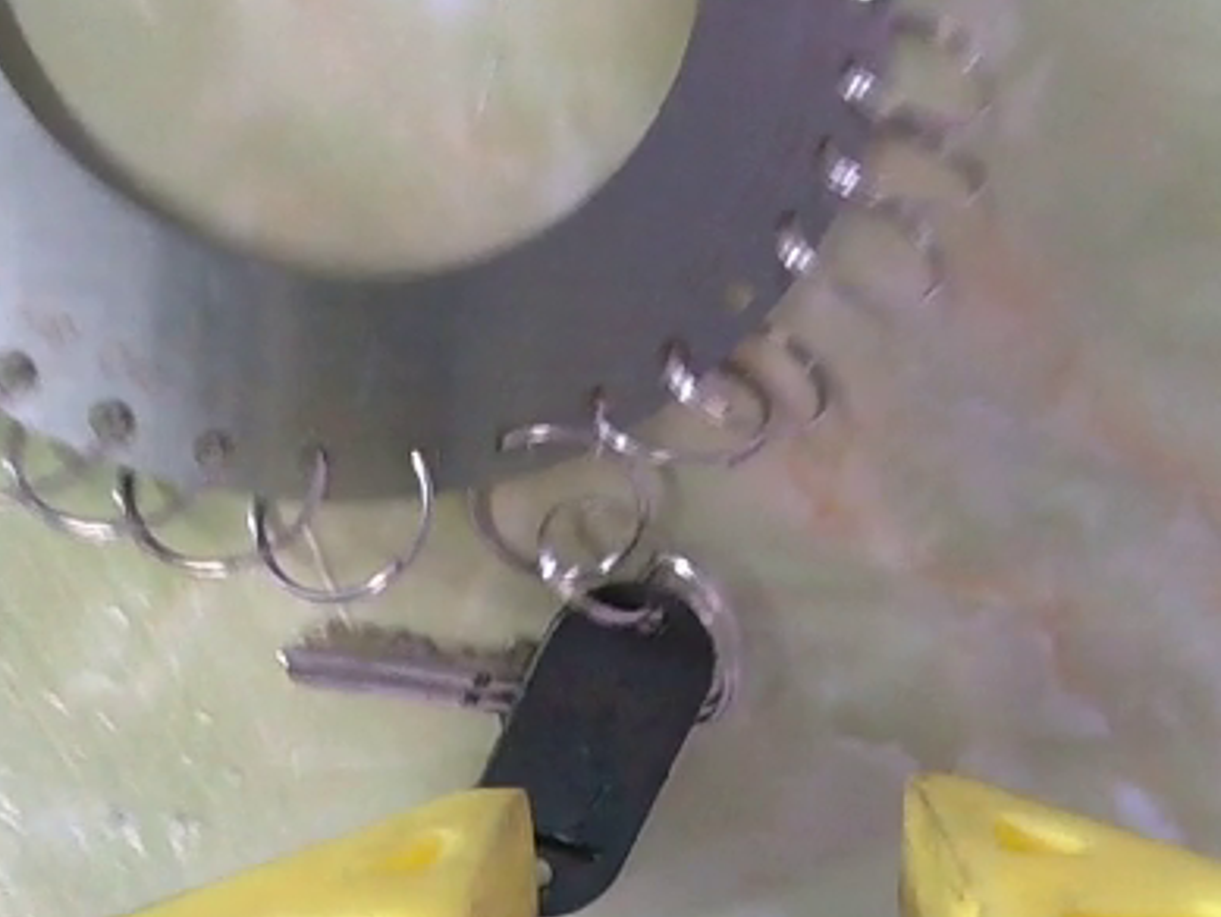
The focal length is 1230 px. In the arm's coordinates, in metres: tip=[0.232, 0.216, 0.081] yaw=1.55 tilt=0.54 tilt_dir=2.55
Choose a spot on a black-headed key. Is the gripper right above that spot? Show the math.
Black-headed key: pixel (604, 733)
Where the gripper would land: (562, 667)
Gap right in the picture: about 0.004 m
Gap up in the picture: about -0.008 m
Picture right, in the arm's axes = (cos(yaw), sin(yaw)) = (cos(1.55), sin(1.55)) = (0.021, 1.000)
Picture up, in the arm's axes = (-sin(yaw), cos(yaw)) = (-1.000, 0.021)
Move = gap right * picture right + gap up * picture up = 0.004 * (0.021, 1.000) + (-0.008) * (-1.000, 0.021) = (0.008, 0.004) m
New position = tip + move = (0.232, 0.216) + (0.008, 0.004) = (0.240, 0.220) m
Distance to move = sqrt(0.008^2 + 0.004^2) = 0.009 m
Lined up (within 0.02 m)? 0.009 < 0.02, so yes
